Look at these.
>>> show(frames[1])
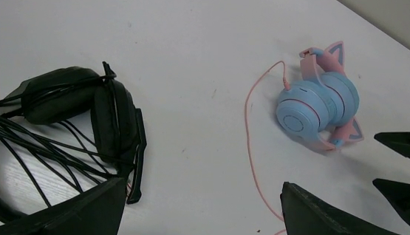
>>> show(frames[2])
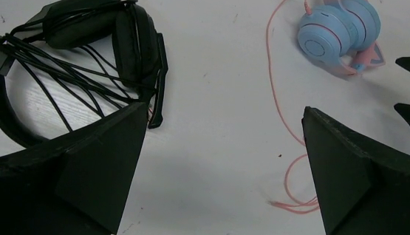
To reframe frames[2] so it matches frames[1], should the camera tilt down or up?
Up.
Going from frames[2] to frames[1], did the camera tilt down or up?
Up.
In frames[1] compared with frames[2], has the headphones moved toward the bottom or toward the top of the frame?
Toward the bottom.
